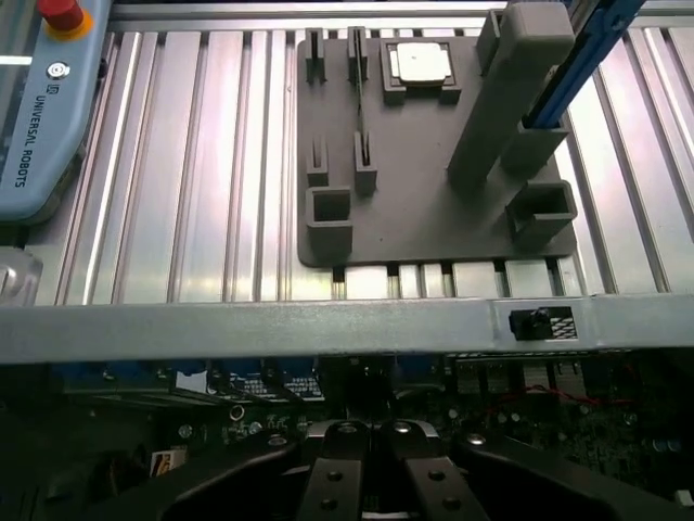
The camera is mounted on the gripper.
The distance between the lens and point x=182, y=340 is 0.123 metres.
Between point x=73, y=419 and point x=182, y=340, the distance is 0.093 metres.
Point x=215, y=160 has a depth from the camera of 0.345 metres.
The distance separating point x=321, y=85 and point x=613, y=432 is roughly 0.333 metres.
